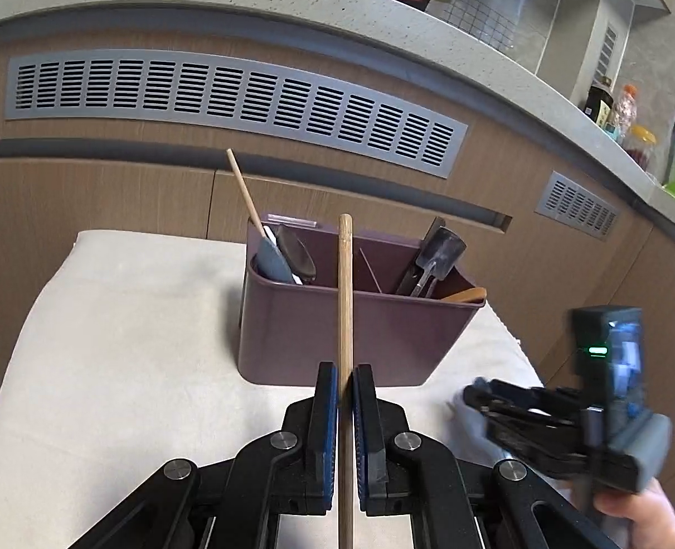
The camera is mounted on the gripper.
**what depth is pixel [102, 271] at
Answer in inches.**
about 11.8 inches

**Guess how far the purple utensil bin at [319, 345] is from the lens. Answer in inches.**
about 9.5 inches

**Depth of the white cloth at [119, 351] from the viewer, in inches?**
about 9.3 inches

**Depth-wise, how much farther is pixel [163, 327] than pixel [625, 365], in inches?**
about 5.5 inches

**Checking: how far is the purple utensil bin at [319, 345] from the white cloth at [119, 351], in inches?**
about 6.6 inches

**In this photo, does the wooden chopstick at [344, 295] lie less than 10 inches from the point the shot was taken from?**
yes

